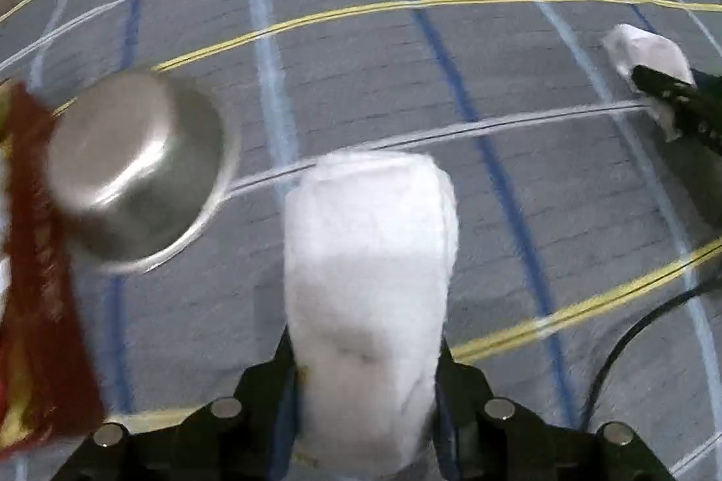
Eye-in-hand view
**Question:** Quick one: the white cloth located at column 370, row 219 or the steel bowl located at column 141, row 158, which is farther out from the camera?
**Answer:** the steel bowl

**Question:** how wide the white cloth located at column 370, row 219 is? A rough figure will do.
**Answer:** about 0.04 m

